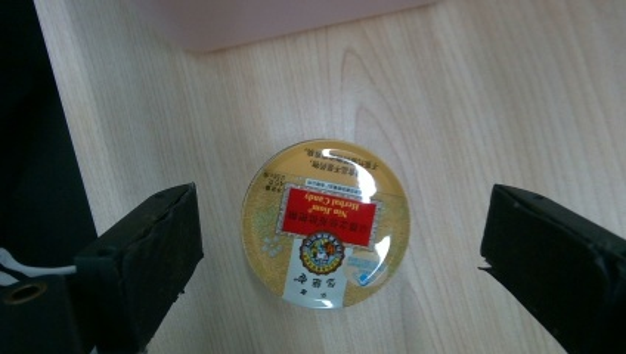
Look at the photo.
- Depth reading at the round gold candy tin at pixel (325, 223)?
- 131 mm
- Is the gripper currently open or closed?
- The gripper is open.
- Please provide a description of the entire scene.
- A round, gold-coloured tin labelled as herbal candy lies on a light wood-grain surface, with its printed text appearing upside down. A black gripper finger is visible on each side of the tin, and part of a pale pink object appears at the top of the image. The area beyond the left edge of the surface is dark.
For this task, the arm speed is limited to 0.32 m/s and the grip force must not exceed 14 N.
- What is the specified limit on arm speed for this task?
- The specified arm speed limit is 0.32 m/s.
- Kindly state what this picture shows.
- The picture shows a round gold tin of herbal candy on a light wooden surface, situated between two black gripper fingers.
